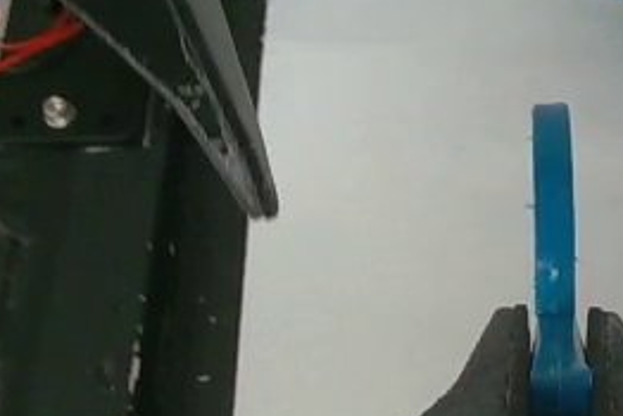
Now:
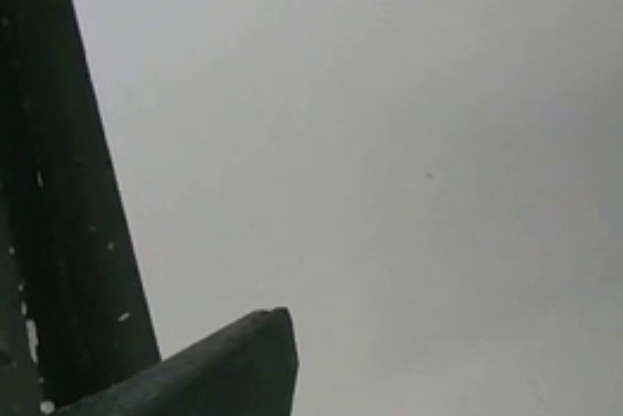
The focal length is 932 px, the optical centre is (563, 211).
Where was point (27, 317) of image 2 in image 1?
[136, 354]
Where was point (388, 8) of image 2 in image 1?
[494, 216]
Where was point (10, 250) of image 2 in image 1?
[141, 298]
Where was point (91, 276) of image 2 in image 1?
[194, 339]
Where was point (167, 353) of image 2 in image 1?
out of view
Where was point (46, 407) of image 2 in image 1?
out of view
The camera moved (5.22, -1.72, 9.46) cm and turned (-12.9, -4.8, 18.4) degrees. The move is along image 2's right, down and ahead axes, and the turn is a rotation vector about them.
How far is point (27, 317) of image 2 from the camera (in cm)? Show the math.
Match in image 1: (136, 354)
Lens distortion: small
Corrected for the turn = (136, 354) rotated by (12.9, 4.8, -18.4) degrees = (265, 254)
Shift in x = 265 - 27 = 238 px
Pixels from centre = 265 - 563 = -298 px
Depth = (focal length * move right - pixels from centre * move ahead) / shift = (932 * 5.22 - (-298) * 9.46) / 238 = (4865.04 - (-2819.08)) / 238 = 7684.12 / 238 = 32.3 cm
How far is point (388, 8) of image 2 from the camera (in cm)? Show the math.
Match in image 1: (494, 216)
Lens distortion: small
Corrected for the turn = (494, 216) rotated by (12.9, 4.8, -18.4) degrees = (542, 16)
Shift in x = 542 - 388 = 154 px
Pixels from centre = 542 - 563 = -21 px
Depth = (focal length * move right - pixels from centre * move ahead) / shift = (932 * 5.22 - (-21) * 9.46) / 154 = (4865.04 - (-198.66)) / 154 = 5063.7 / 154 = 32.9 cm
